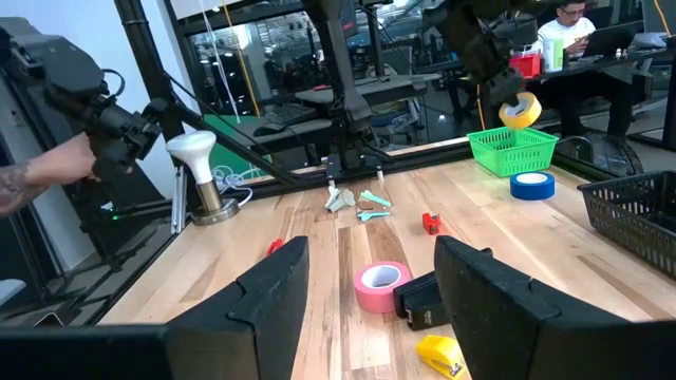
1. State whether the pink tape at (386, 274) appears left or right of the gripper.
right
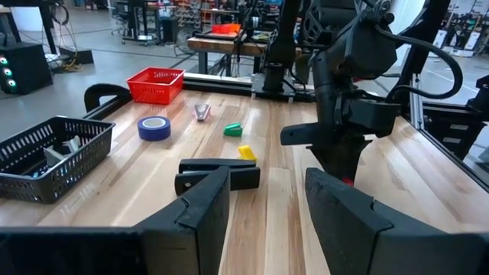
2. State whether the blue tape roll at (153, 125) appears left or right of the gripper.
left
